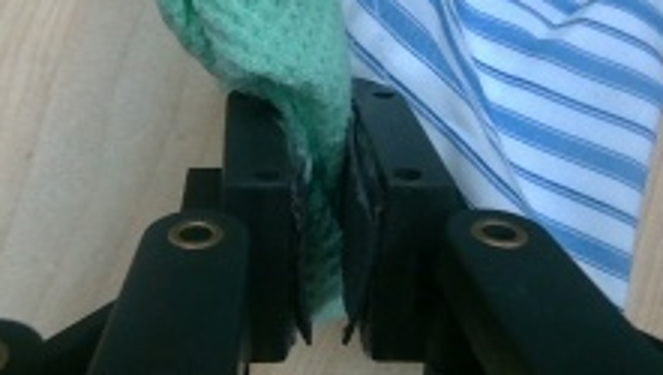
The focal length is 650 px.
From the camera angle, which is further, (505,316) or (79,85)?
(79,85)

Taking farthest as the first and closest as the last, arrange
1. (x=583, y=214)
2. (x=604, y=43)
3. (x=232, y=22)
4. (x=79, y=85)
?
(x=79, y=85)
(x=604, y=43)
(x=583, y=214)
(x=232, y=22)

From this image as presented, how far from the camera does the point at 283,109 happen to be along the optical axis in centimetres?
9.4

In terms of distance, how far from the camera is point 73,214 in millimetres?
148

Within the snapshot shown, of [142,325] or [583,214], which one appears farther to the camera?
[583,214]

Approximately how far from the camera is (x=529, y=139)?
0.120 meters

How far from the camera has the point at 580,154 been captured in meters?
0.118

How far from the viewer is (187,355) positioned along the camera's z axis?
0.057 meters

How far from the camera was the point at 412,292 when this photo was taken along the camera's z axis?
7.8 centimetres

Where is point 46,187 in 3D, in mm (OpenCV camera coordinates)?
(-68, 0, 150)

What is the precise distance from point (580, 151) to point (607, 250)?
18 millimetres

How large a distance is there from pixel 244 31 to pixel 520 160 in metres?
0.057

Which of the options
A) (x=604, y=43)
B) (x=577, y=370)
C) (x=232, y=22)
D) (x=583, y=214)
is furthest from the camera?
(x=604, y=43)

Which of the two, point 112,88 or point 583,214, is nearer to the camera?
point 583,214

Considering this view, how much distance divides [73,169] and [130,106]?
21 mm

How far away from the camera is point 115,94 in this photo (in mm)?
159

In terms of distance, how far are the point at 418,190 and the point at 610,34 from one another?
8.0cm

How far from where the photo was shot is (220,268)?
0.067 m

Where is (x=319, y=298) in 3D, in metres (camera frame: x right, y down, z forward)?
(-0.002, 0.017, 0.105)

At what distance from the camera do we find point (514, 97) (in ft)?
0.410

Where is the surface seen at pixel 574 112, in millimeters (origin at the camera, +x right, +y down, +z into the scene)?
(44, -14, 123)

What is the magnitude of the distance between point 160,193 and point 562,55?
93 millimetres
